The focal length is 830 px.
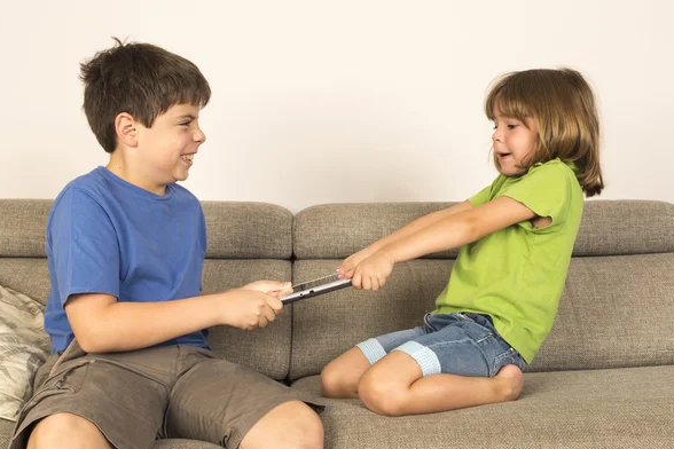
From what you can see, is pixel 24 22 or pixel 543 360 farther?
pixel 24 22

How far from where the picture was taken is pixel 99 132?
75.2 inches

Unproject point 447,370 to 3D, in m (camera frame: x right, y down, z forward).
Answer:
(0.25, 0.33, 1.86)

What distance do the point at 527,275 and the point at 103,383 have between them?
3.26ft

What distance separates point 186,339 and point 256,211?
2.27ft

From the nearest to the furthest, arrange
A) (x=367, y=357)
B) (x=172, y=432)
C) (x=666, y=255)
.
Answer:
(x=172, y=432)
(x=367, y=357)
(x=666, y=255)

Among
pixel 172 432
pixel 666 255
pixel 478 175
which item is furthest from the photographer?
pixel 478 175

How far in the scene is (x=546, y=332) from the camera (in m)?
2.01

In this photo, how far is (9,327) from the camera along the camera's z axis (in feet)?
6.66

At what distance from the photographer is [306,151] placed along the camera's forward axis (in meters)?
2.96

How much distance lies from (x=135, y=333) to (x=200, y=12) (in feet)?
5.17

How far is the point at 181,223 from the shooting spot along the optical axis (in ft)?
6.42

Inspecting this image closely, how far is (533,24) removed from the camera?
9.96ft

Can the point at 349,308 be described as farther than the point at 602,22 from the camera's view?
No

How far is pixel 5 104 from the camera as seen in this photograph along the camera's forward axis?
292 centimetres

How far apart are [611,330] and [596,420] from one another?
0.75 metres

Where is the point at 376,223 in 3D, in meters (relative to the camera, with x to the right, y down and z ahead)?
(0.12, 0.00, 2.49)

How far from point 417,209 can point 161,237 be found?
92cm

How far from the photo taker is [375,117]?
2.97 metres

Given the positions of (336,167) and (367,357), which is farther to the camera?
(336,167)

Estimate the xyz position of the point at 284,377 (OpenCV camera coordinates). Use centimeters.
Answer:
(-14, 42, 227)

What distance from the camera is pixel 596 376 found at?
2128 millimetres

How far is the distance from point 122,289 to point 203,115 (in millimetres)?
1247
